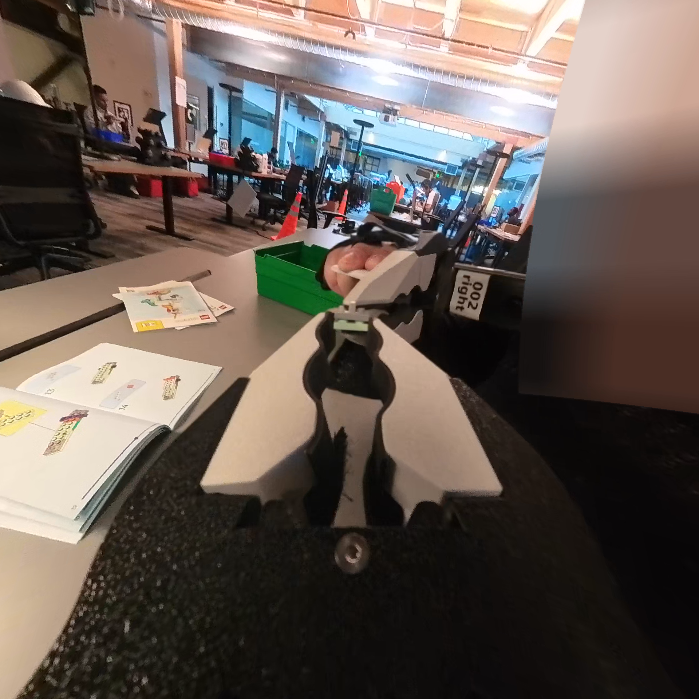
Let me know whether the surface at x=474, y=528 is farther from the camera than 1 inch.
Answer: yep
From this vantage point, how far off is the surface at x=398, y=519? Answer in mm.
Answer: The surface at x=398, y=519 lies at roughly 294 millimeters from the camera.
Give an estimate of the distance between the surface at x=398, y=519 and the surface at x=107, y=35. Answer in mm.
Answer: Taking depth into account, the surface at x=398, y=519 and the surface at x=107, y=35 are 7700 millimeters apart.
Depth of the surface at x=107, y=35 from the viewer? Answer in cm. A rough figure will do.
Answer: The range from the camera to the surface at x=107, y=35 is 460 centimeters.
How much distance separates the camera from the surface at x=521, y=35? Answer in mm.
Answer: From the viewpoint of this photo, the surface at x=521, y=35 is 4360 millimeters away.
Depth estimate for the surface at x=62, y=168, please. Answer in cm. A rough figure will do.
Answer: Along the camera's viewing axis, the surface at x=62, y=168 is 162 centimeters out.
